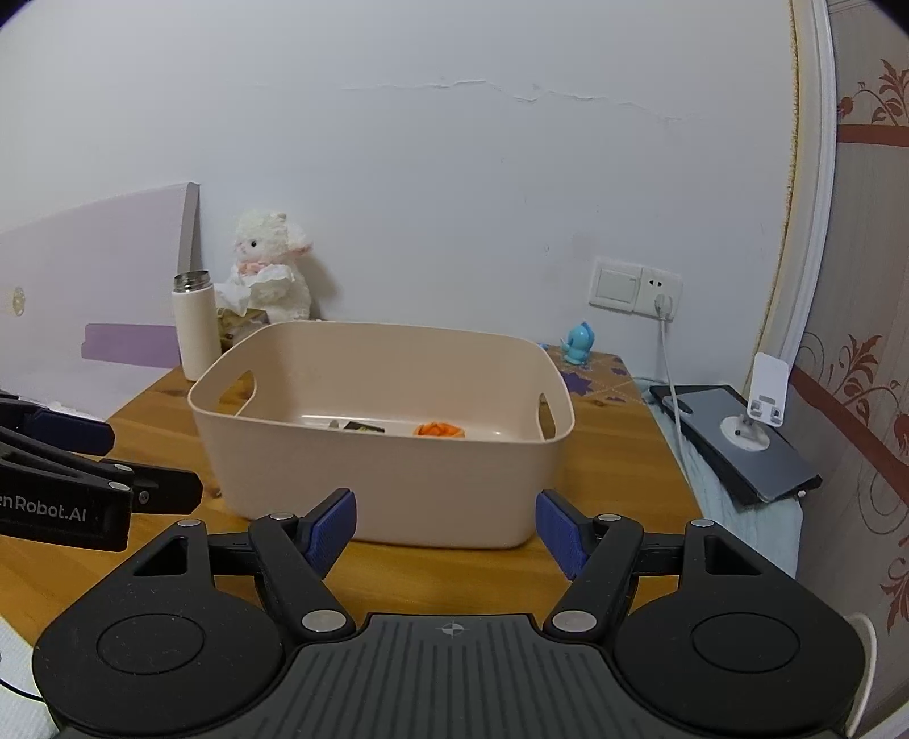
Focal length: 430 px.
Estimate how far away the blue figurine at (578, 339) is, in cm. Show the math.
Actual size ≈ 7.5 cm
Edge pixels: (570, 363), (585, 321)
Apparent size = √((585 − 570)² + (363 − 321)²) = 45 px
Distance from the camera = focal length × actual size ÷ apparent size = 430 × 7.5 ÷ 45 = 71.7 cm
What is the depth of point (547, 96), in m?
0.558
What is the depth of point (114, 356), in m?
0.735
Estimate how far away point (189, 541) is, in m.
0.074
